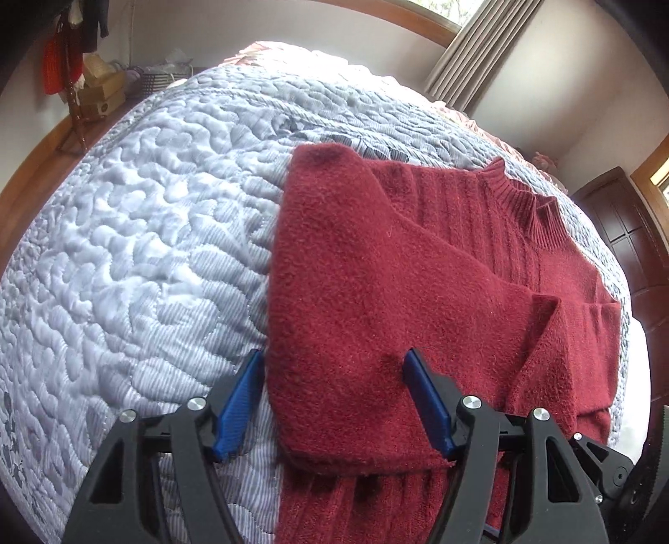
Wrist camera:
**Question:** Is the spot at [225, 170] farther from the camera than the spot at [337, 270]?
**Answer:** yes

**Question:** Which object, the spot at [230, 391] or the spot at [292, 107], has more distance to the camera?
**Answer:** the spot at [292, 107]

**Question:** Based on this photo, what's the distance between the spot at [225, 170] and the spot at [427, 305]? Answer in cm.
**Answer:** about 16.3 cm

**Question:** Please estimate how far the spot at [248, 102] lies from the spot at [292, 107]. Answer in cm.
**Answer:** about 4.4 cm

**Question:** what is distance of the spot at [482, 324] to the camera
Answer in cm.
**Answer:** about 14.7 cm

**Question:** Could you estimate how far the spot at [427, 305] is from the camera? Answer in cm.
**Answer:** about 13.9 cm

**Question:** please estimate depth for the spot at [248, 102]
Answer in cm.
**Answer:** about 19.0 cm

